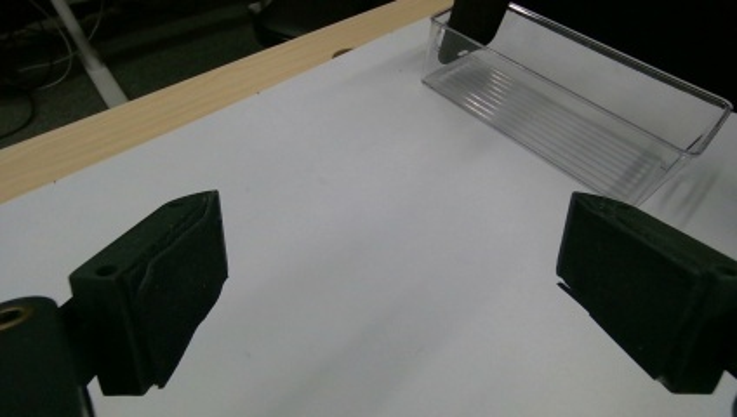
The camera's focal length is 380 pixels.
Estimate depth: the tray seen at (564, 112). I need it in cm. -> About 32.8 cm.
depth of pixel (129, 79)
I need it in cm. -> Depth: 143.6 cm.
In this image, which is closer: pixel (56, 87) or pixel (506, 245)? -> The closer one is pixel (506, 245).
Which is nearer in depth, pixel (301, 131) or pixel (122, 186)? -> Pixel (122, 186) is the nearer one.
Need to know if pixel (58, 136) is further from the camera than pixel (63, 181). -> yes
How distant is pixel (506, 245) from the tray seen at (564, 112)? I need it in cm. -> Approximately 13.1 cm.
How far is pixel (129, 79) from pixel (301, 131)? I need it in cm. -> About 142.7 cm apart.
